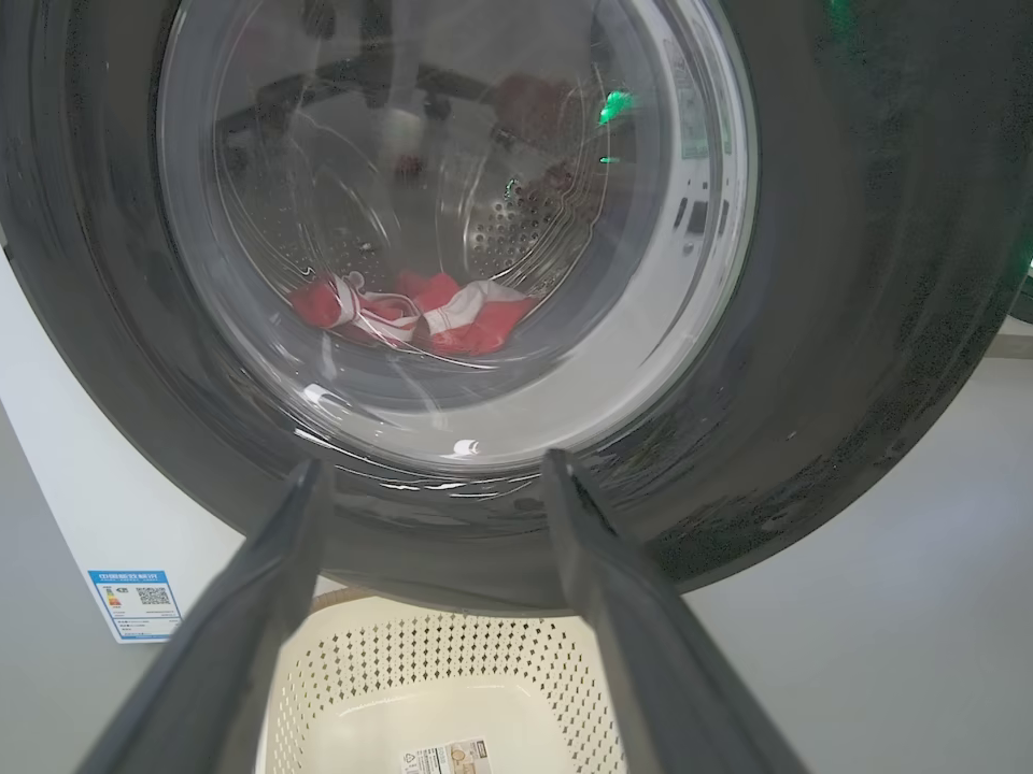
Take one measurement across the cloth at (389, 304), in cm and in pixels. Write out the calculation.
True span ≈ 17.4 cm
Edges: (296, 290), (515, 325)
Span in the image = √((515 − 296)² + (325 − 290)²) = 222 px
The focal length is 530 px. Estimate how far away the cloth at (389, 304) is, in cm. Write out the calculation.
Depth = focal length × true span ÷ span in the image = 530 × 17.4 ÷ 222 = 41.5 cm
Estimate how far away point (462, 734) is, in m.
0.47
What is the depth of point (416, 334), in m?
0.43
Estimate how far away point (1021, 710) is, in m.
0.52
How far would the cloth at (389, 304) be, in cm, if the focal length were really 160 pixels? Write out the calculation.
Depth = focal length × true span ÷ span in the image = 160 × 17.4 ÷ 222 = 12.5 cm
